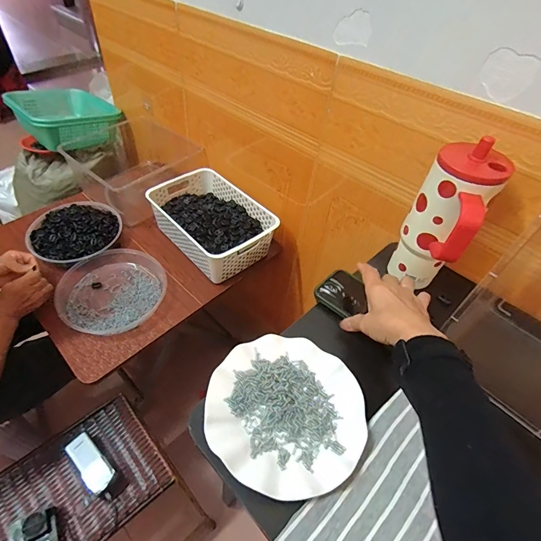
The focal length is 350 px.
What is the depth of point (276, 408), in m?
0.401
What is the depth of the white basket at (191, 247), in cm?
88.1
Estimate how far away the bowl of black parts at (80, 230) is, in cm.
88.0
